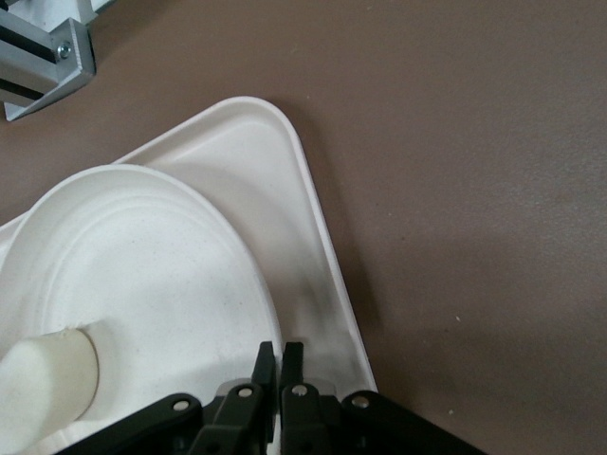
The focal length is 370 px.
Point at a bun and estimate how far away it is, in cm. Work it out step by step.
Location: (48, 379)
Endpoints: (49, 334), (49, 434)
Apparent span = 434 − 334 = 100 px
Actual span ≈ 5.0 cm
Distance from the camera = focal length × actual span / apparent span = 370 × 5.0 / 100 = 18.5 cm
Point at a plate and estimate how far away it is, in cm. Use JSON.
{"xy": [143, 265], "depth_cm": 19.5}
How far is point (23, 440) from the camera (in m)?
0.178
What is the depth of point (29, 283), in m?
0.216
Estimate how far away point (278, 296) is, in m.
0.172
